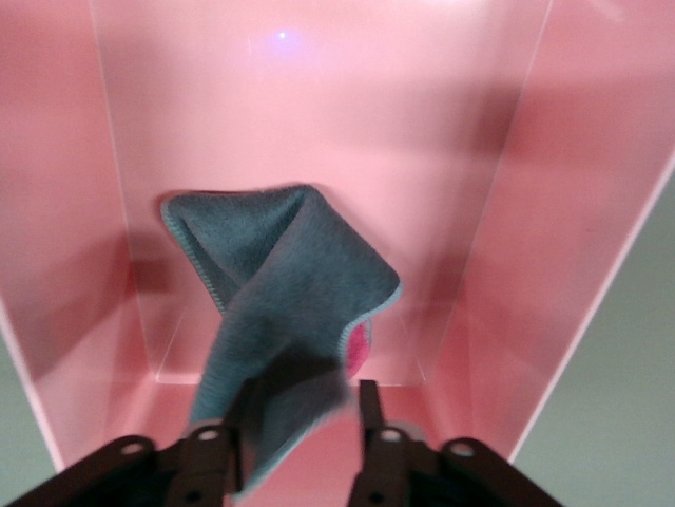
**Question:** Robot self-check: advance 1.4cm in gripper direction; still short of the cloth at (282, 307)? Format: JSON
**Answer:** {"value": true}

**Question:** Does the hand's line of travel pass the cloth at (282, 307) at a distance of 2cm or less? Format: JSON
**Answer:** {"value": false}

